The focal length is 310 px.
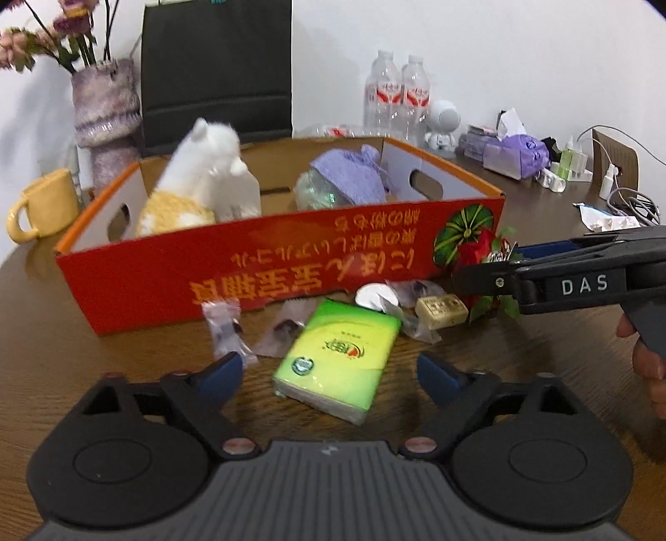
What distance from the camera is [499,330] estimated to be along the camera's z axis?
19.5 centimetres

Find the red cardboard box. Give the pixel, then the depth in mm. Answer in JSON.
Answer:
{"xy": [266, 270], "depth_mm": 189}

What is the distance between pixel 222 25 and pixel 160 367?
1.637 feet

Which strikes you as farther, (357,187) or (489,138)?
(489,138)

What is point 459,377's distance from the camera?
0.335 ft

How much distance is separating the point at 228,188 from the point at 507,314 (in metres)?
0.235

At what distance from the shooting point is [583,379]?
154 mm

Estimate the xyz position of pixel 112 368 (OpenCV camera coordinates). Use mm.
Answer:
(-141, 58, 158)

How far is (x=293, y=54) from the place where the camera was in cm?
49.2

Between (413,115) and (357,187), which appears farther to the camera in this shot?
(413,115)

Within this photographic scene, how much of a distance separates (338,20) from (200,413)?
2.240ft

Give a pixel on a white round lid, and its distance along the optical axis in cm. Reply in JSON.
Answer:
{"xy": [374, 295], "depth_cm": 20.5}

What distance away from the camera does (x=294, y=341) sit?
0.592 ft

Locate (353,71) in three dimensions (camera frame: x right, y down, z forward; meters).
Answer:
(0.046, -0.431, 0.540)

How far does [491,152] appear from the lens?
1.762 feet

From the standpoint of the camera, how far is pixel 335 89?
55.8 centimetres

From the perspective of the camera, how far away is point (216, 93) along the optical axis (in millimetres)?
411

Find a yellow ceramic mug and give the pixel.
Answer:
(39,206)

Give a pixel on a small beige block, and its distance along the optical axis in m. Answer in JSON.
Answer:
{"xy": [441, 310], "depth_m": 0.195}

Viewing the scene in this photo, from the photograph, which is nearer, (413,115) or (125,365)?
(125,365)

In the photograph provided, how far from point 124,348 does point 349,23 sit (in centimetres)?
66.4
